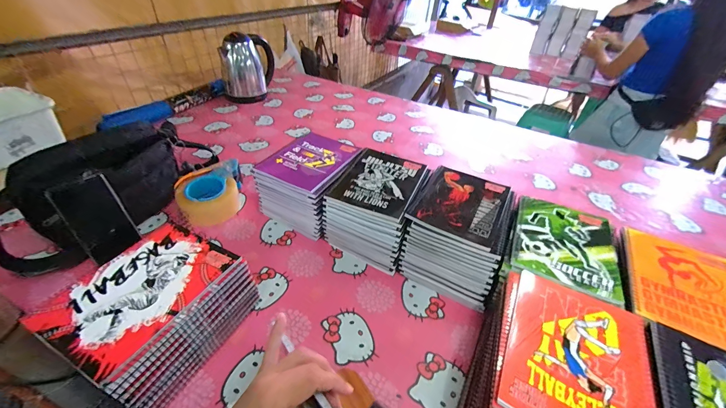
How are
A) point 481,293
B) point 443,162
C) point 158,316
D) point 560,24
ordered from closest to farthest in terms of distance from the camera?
point 158,316 → point 481,293 → point 443,162 → point 560,24

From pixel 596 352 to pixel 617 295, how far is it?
0.377 feet

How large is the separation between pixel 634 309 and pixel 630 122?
4.788 feet

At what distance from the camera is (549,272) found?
0.46 meters

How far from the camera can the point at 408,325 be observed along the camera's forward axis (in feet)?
1.65

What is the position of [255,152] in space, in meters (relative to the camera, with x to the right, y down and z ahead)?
(-0.321, -0.154, 0.914)

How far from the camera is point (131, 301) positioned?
38.6cm

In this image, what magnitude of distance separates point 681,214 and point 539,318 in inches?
27.30

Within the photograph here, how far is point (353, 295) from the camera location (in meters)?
0.54

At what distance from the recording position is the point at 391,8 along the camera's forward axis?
1.69 meters

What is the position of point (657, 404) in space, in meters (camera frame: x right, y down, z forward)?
(0.312, 0.213, 0.325)

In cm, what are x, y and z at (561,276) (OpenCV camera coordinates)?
(29.3, 10.8, 45.2)

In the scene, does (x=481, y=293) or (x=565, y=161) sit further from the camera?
(x=565, y=161)

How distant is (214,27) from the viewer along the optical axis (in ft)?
4.12

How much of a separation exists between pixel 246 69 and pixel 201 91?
0.18 meters

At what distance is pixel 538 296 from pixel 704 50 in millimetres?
1606

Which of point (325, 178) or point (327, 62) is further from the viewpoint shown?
point (327, 62)

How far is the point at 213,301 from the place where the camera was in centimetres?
41.6

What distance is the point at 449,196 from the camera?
1.916ft

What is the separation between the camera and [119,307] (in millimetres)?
380

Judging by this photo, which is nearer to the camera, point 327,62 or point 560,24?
point 327,62

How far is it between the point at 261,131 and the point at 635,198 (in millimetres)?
1115

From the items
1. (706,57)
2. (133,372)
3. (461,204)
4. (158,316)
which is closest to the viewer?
(133,372)
